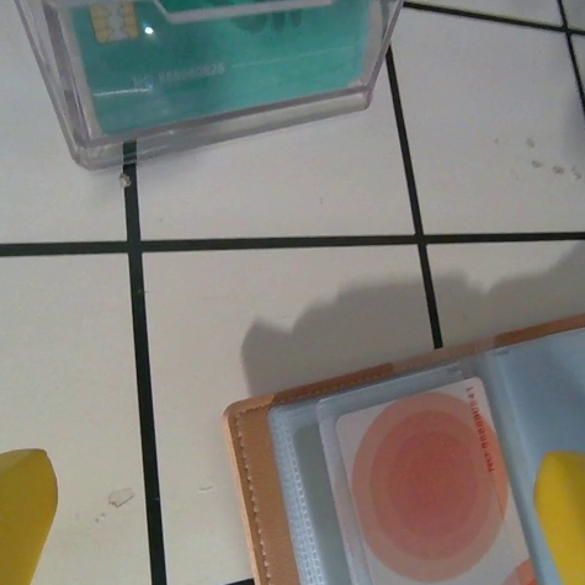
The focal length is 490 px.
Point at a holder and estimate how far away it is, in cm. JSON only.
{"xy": [217, 63], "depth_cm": 13.9}
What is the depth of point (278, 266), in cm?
15.8
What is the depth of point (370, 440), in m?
0.143
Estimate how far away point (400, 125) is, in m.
0.184
